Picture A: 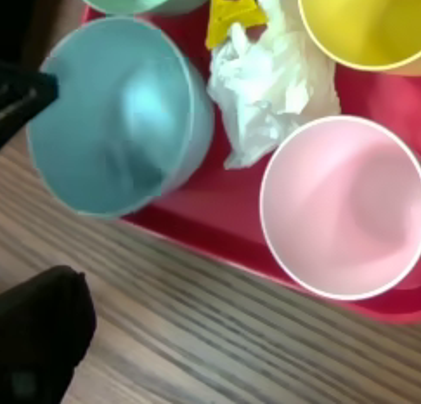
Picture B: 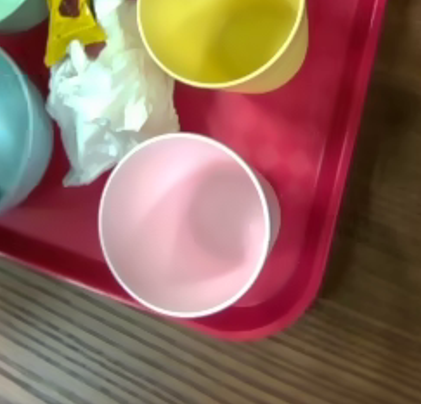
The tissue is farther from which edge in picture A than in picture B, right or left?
left
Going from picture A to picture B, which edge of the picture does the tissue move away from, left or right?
right
